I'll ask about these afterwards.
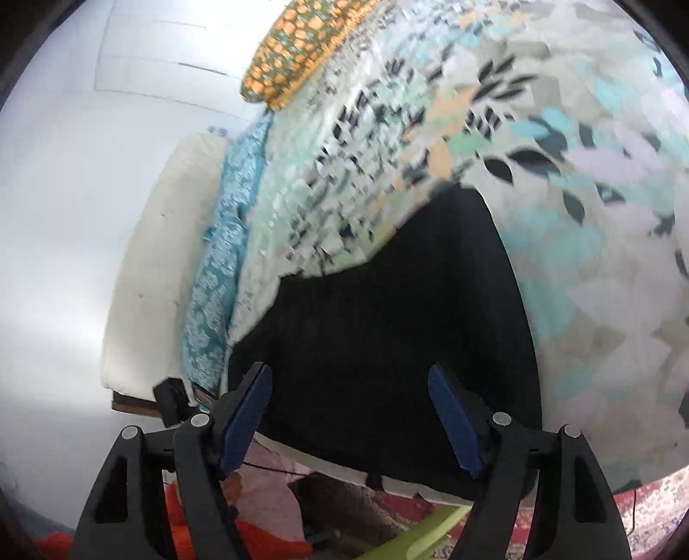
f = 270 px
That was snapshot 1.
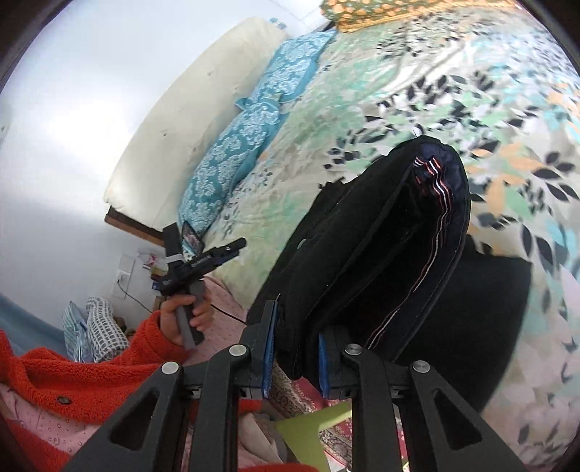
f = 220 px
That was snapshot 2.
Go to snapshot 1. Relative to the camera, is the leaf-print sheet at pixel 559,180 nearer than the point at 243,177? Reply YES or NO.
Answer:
YES
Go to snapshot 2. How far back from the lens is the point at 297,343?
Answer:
roughly 9.3 cm
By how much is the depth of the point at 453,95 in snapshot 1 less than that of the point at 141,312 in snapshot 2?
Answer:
100.7 cm
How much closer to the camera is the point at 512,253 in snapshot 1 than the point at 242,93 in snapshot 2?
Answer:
85.6 cm
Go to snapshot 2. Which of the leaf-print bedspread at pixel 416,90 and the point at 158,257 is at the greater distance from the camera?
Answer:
the point at 158,257
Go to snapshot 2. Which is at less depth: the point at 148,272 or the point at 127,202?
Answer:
the point at 127,202
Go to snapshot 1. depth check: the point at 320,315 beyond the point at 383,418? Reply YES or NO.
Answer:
YES
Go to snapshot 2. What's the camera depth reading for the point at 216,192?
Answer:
roughly 80.4 cm
